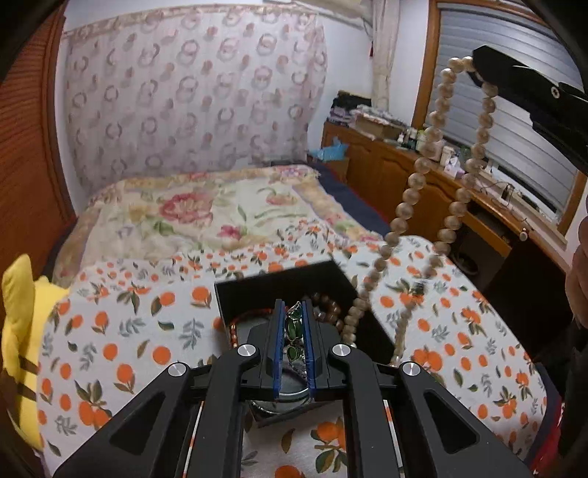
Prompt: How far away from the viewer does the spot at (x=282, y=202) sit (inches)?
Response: 41.0 inches.

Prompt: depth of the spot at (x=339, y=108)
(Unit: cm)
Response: 183.2 centimetres.

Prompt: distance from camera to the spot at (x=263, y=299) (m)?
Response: 0.229 metres.

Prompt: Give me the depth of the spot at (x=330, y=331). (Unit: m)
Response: 0.096 metres.

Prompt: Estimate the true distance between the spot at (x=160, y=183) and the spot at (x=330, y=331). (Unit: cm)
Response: 127.1 centimetres.

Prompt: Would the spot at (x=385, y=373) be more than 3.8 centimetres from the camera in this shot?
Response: Yes.

